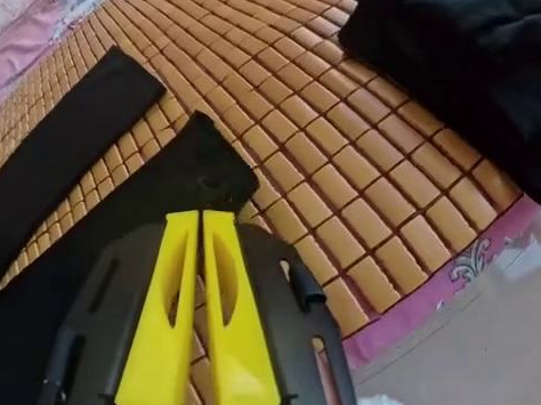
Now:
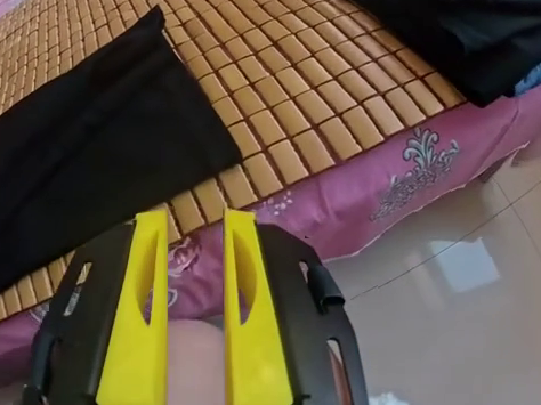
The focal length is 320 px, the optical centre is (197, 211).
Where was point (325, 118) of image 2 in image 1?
[356, 257]
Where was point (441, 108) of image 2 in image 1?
[496, 215]
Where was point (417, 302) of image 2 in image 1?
[475, 341]
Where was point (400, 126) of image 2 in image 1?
[448, 253]
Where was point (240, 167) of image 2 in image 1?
hidden
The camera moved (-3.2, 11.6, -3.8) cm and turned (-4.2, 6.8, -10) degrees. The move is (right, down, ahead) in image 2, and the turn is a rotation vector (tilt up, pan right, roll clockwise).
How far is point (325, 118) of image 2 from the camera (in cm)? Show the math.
Same point in image 1: (356, 257)
Lens distortion: too large to triangulate
Estimated depth ≈ 26.3 cm
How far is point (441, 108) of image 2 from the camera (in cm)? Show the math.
Same point in image 1: (496, 215)
Lens distortion: too large to triangulate
Estimated depth ≈ 23.1 cm
